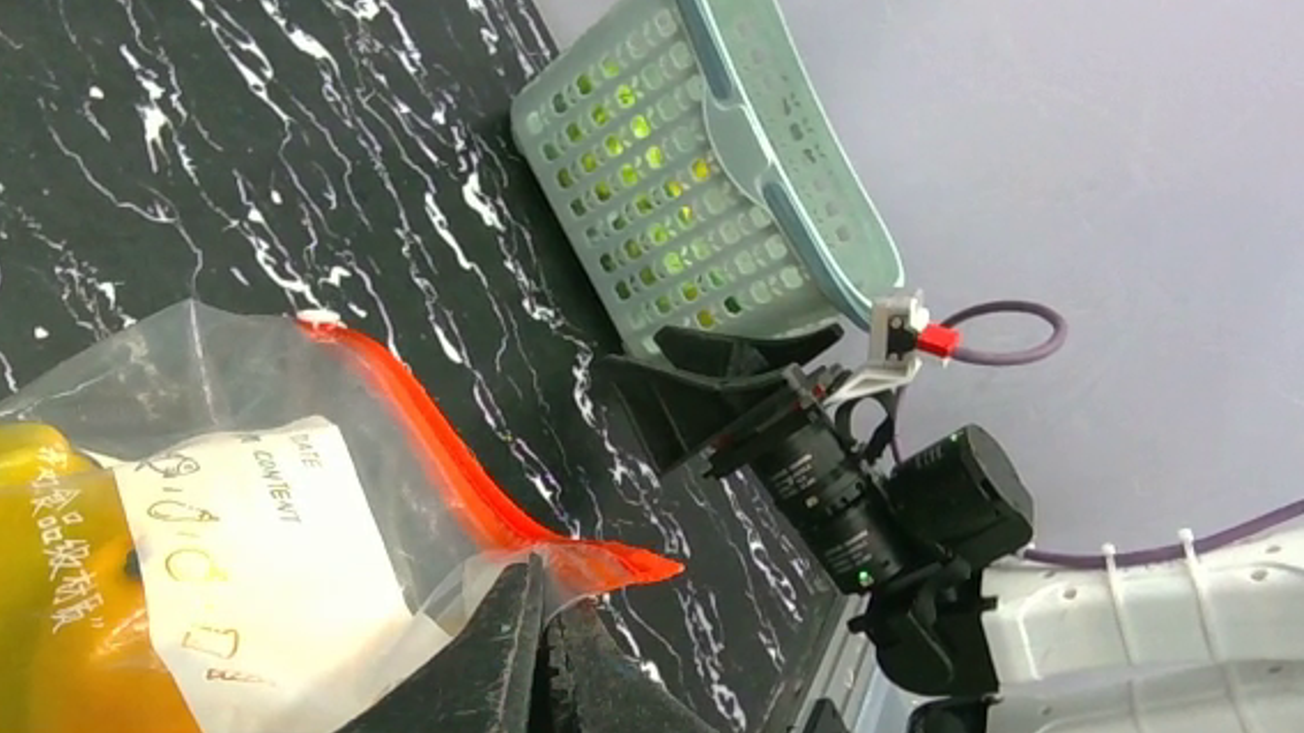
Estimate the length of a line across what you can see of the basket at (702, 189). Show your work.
Actual size: about 23.0 cm
Opposite edges: (616, 6), (774, 336)
Size in the image = sqrt((774 - 616)^2 + (336 - 6)^2) = 366 px
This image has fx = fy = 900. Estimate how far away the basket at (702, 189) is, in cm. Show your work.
Distance from the camera = focal length * actual size / size in the image = 900 * 23.0 / 366 = 56.6 cm
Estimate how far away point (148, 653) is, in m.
0.13
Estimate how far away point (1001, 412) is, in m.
0.77
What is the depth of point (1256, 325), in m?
0.66
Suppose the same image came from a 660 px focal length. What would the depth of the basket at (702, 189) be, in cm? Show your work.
Distance from the camera = focal length * actual size / size in the image = 660 * 23.0 / 366 = 41.5 cm
